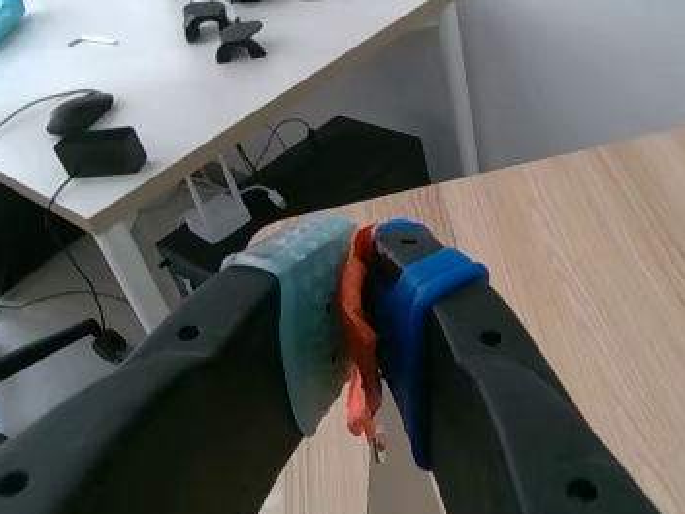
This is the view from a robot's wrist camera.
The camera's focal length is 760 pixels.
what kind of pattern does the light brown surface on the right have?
a wood grain
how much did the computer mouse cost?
the photo can't tell me what the mouse cost.
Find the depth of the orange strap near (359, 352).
0.4 feet
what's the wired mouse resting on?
the white table
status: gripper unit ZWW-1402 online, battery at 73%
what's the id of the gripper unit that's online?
ZWW-1402
